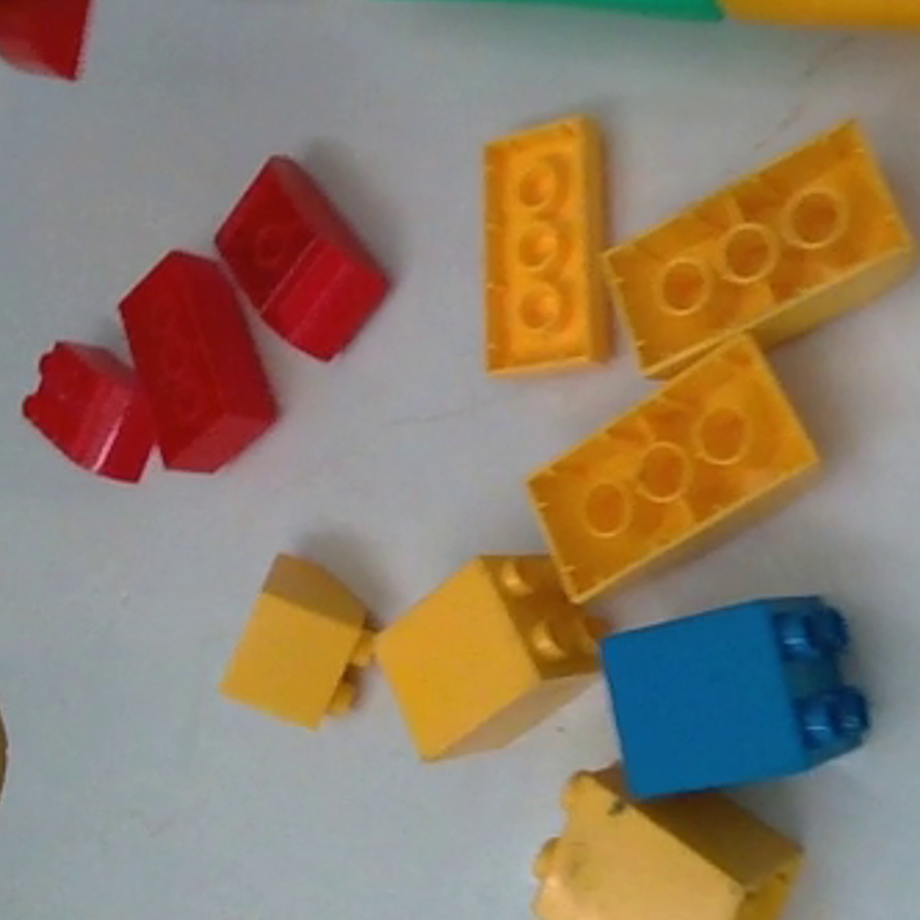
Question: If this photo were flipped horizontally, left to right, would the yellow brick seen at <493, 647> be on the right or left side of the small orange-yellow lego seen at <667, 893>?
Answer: right

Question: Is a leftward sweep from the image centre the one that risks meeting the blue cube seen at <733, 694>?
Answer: no

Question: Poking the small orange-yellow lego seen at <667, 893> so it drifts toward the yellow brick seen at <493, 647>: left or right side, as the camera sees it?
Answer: right

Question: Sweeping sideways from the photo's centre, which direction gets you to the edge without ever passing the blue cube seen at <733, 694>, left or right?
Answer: left

